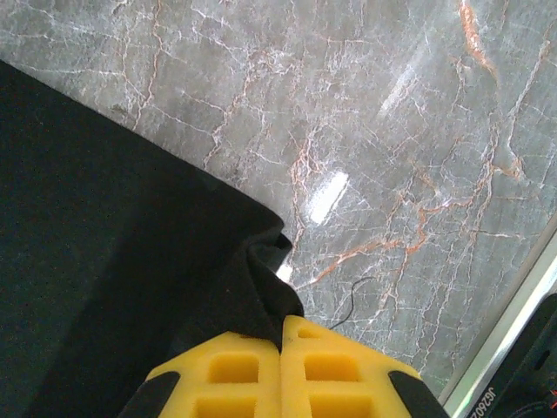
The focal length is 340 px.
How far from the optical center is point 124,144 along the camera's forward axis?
134 mm

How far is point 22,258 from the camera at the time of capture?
128mm

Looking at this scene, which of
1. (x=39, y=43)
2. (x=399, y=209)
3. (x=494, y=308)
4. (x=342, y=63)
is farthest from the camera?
(x=494, y=308)

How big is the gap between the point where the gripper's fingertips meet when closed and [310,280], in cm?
8.1

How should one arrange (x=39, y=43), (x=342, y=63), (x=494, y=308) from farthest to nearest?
1. (x=494, y=308)
2. (x=342, y=63)
3. (x=39, y=43)

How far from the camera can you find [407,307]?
0.635 feet

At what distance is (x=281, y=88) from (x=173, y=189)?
0.064m

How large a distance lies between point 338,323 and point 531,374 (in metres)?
0.157

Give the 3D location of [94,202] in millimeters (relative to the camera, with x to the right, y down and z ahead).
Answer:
(-74, -1, 133)

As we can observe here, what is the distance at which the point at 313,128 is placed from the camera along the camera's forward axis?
0.157 metres

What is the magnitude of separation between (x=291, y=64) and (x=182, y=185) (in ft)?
0.231

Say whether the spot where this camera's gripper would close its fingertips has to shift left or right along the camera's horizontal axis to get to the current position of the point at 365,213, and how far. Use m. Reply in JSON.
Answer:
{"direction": "right", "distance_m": 0.042}

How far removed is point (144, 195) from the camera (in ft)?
0.454

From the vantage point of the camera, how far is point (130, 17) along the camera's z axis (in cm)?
12.8

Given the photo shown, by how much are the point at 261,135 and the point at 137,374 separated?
118 mm

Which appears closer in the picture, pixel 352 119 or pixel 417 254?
pixel 352 119

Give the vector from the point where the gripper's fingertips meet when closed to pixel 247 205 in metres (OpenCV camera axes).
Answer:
(-0.016, -0.036, 0.058)

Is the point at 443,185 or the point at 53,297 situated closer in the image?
the point at 53,297

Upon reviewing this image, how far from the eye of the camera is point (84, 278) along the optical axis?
13.6cm

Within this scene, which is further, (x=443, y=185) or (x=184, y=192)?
(x=443, y=185)

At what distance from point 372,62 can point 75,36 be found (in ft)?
0.404

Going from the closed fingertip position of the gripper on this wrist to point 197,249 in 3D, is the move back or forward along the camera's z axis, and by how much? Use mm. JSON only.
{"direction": "forward", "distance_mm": 54}

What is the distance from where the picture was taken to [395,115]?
0.545 ft

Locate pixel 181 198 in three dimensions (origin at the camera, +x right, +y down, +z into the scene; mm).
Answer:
(-42, -3, 143)

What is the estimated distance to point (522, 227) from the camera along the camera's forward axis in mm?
204

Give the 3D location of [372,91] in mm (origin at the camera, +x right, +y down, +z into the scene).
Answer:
(43, -54, 160)

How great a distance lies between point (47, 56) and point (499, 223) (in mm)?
236
